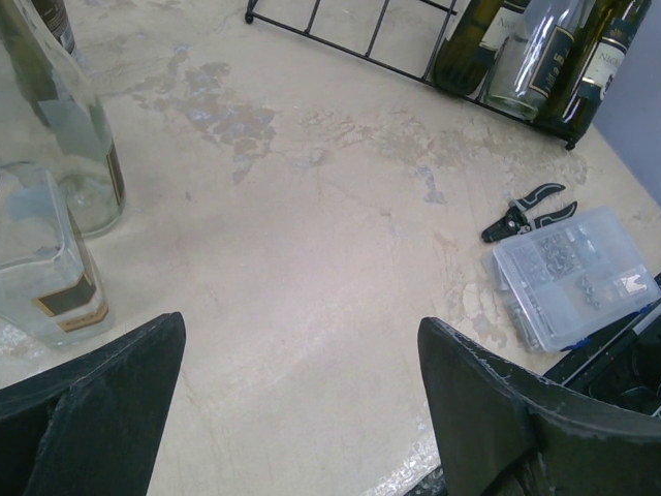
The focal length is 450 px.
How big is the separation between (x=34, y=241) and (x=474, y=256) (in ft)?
1.526

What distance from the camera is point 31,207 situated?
0.233m

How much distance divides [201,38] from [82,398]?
1.883ft

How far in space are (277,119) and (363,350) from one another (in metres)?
0.295

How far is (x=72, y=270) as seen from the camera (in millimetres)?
263

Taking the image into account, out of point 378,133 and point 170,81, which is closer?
point 170,81

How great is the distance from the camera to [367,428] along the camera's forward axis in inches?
17.25

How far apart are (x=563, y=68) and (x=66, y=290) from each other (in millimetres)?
648

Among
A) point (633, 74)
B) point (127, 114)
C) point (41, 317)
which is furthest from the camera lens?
point (633, 74)

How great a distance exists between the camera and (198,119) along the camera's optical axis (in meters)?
0.516

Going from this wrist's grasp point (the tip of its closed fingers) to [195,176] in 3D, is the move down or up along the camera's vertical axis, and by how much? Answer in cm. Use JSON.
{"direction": "up", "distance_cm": 10.4}

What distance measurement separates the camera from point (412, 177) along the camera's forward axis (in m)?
0.574

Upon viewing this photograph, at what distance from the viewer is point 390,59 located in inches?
25.43

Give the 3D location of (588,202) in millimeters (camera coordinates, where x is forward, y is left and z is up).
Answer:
(650, -374, 67)

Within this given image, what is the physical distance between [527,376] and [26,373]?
0.418m

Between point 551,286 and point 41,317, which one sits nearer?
point 41,317

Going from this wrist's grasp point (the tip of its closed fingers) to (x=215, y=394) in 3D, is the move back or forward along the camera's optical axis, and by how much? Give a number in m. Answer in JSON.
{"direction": "forward", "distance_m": 0.262}

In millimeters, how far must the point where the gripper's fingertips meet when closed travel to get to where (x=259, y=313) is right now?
311

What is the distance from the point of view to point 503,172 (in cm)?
62.3

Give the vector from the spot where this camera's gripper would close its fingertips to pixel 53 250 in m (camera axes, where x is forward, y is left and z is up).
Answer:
(0.089, 0.141, 0.024)

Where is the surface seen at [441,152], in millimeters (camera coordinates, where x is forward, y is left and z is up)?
(605, -150, 129)

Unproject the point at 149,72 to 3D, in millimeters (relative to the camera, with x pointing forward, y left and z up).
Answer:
(521, 215, 207)

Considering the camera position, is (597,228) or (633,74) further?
(633,74)

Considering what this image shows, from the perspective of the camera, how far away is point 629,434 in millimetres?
50

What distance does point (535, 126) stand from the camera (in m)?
0.657

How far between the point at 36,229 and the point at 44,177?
36 millimetres

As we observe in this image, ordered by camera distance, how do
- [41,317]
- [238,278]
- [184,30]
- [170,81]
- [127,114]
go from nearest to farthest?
1. [41,317]
2. [238,278]
3. [127,114]
4. [170,81]
5. [184,30]
